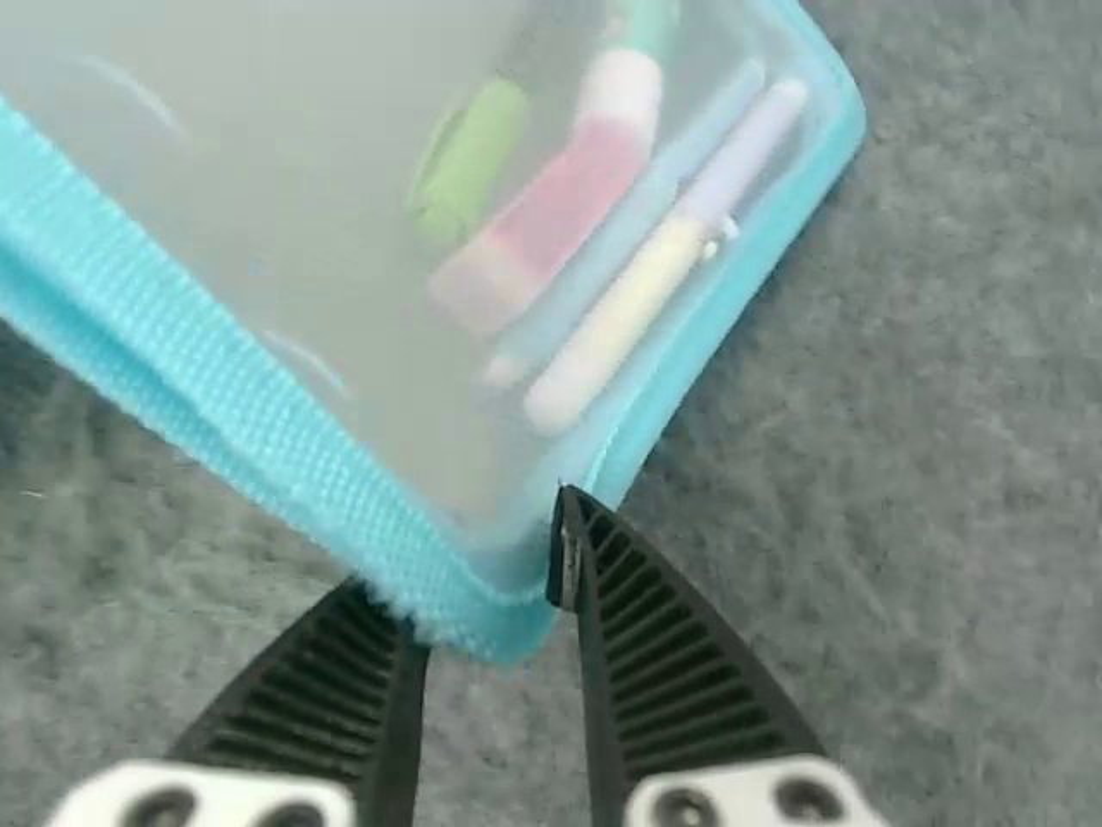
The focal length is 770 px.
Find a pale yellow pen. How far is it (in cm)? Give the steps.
Pixel: (629, 309)
Edges: (648, 239), (688, 271)
Size in pixels = √((688 − 648)² + (271 − 239)²) = 51 px
Physical size ≈ 1.3 cm
Distance from the camera = focal length × physical size / size in pixels = 770 × 1.3 / 51 = 19.6 cm
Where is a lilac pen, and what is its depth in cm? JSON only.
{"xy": [742, 149], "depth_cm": 20.4}
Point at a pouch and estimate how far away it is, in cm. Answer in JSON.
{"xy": [257, 224], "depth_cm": 17.7}
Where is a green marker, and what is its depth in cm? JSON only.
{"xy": [469, 166], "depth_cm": 19.2}
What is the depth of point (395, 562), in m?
0.112
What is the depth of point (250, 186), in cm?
17.8
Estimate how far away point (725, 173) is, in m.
0.202
